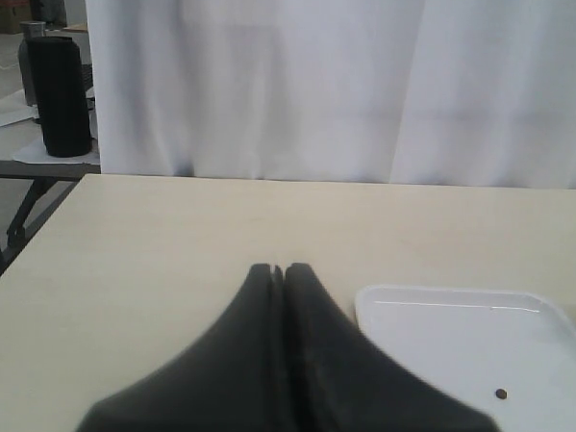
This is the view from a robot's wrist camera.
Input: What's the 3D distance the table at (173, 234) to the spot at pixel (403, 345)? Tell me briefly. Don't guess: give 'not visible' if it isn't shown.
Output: About 27.1 cm, straight-line.
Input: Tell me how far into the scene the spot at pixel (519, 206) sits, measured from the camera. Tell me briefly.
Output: Estimated at 64.4 cm.
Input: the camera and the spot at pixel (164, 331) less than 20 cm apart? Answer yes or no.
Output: no
